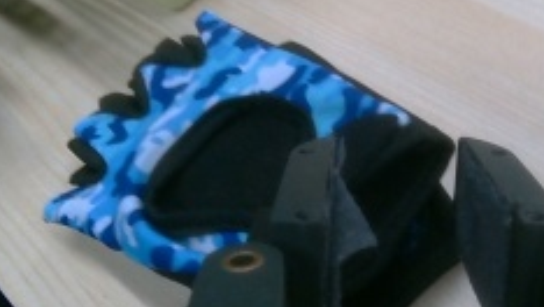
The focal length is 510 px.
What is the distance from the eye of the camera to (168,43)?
192 millimetres

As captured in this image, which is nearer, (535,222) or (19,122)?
(535,222)

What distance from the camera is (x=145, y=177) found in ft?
0.530

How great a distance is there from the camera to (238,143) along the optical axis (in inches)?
6.26

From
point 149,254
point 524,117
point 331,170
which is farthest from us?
point 524,117

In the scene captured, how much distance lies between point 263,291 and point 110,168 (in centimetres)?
12.0

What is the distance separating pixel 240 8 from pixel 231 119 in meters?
0.079

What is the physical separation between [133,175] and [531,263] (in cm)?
12.5

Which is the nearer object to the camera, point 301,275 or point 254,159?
point 301,275

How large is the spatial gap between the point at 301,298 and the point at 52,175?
0.157 metres

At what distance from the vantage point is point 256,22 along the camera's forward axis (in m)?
0.216

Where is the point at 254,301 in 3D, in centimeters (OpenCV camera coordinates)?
(-0.2, 1.7, 6.0)

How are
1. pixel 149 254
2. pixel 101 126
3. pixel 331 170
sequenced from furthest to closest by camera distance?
pixel 101 126 > pixel 149 254 > pixel 331 170

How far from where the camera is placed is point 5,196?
0.202 m

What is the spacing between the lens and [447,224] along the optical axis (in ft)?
0.457

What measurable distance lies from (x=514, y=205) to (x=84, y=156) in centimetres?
14.7

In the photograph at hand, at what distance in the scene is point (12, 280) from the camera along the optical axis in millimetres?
182

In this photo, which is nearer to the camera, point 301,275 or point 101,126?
point 301,275

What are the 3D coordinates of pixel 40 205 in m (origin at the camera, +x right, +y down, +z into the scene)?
(-0.081, 0.019, 0.195)

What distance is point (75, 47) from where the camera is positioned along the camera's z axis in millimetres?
235

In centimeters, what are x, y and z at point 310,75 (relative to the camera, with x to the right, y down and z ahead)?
(1.3, -2.5, 16.2)

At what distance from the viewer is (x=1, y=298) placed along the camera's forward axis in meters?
0.278
